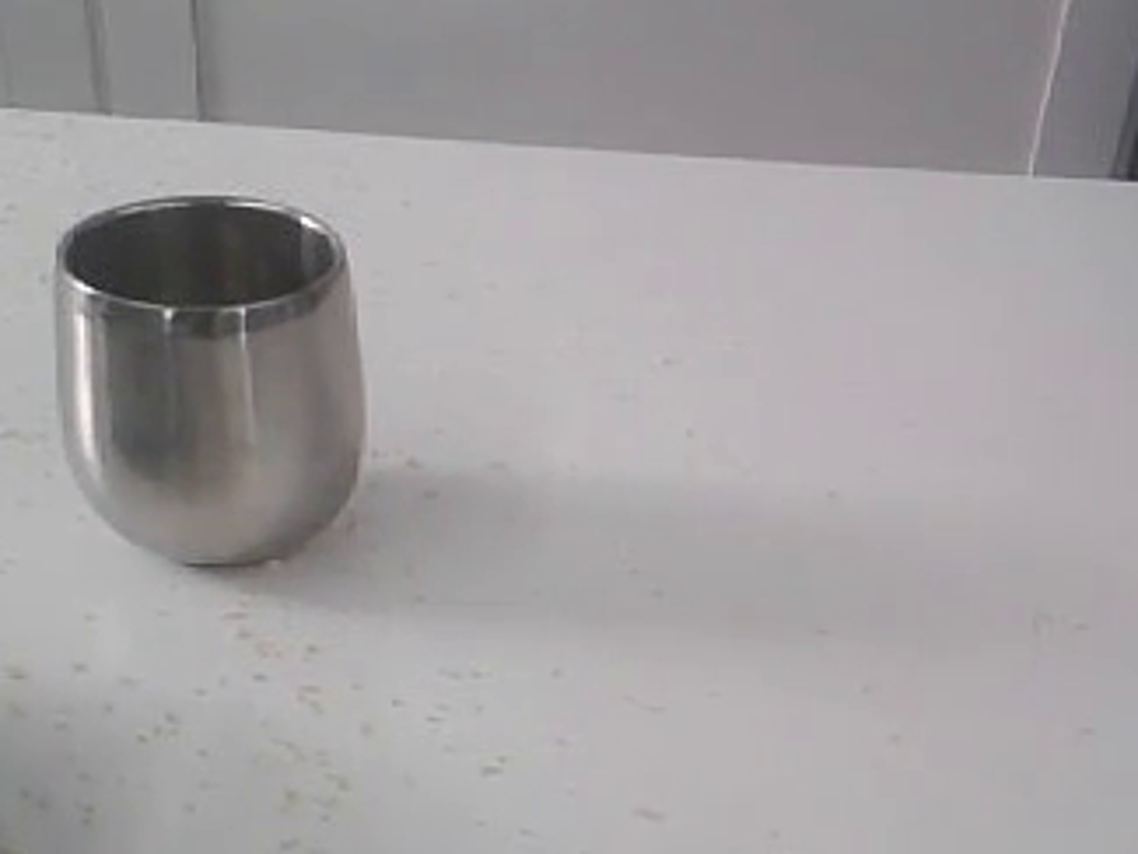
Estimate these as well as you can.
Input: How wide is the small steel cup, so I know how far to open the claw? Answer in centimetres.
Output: 7.3 cm
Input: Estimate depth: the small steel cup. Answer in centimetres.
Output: 40.9 cm
